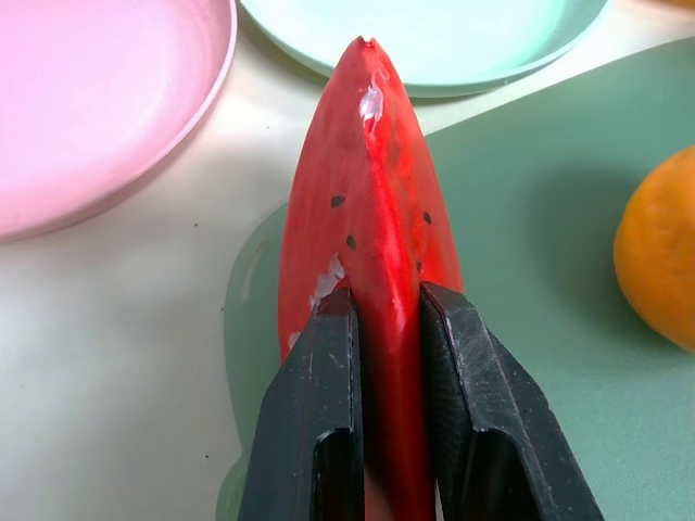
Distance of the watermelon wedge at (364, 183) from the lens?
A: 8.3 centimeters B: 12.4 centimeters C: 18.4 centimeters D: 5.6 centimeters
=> A
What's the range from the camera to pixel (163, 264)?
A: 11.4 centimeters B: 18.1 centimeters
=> B
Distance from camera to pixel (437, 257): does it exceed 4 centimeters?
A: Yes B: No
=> A
